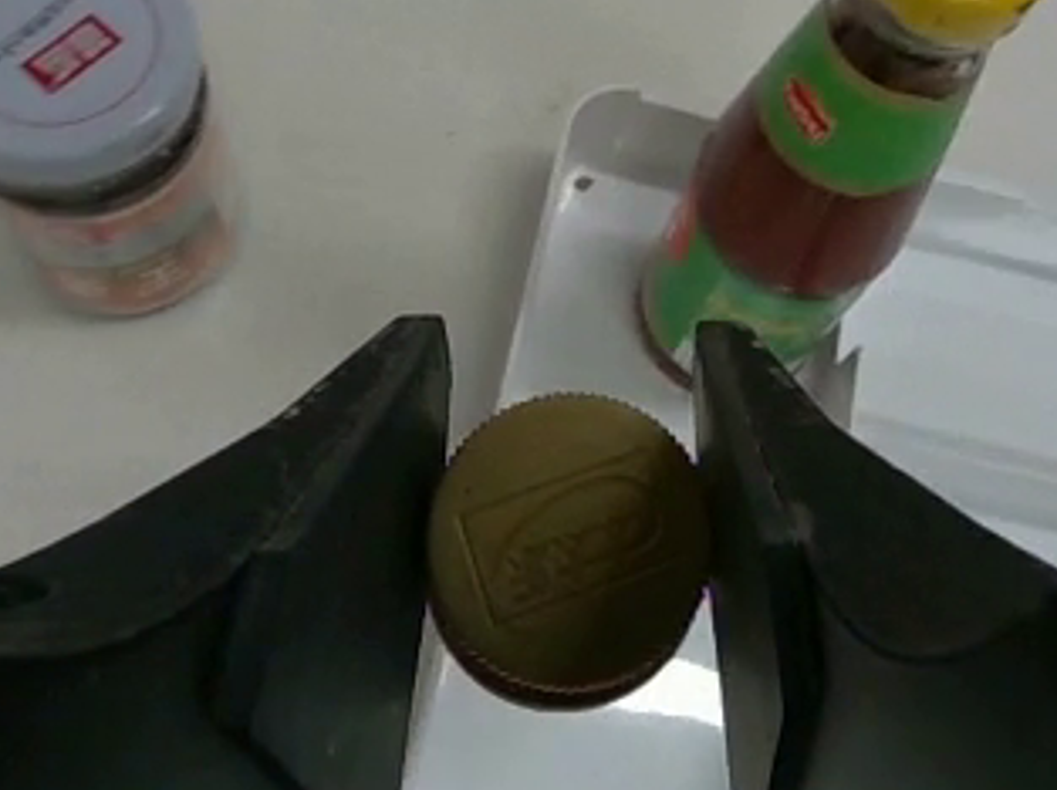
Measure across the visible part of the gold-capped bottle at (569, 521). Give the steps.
Actual size ≈ 2.9 cm
Edge pixels: (569, 393), (569, 707)
Apparent size = 707 - 393 = 314 px
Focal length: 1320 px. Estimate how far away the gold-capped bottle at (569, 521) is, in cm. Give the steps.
Depth = focal length × actual size / apparent size = 1320 × 2.9 / 314 = 12.2 cm
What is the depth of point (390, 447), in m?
0.113
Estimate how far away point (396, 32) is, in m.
0.424
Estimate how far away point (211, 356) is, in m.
0.367
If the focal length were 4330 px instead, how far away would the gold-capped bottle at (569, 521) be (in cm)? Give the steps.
Depth = focal length × actual size / apparent size = 4330 × 2.9 / 314 = 40.0 cm
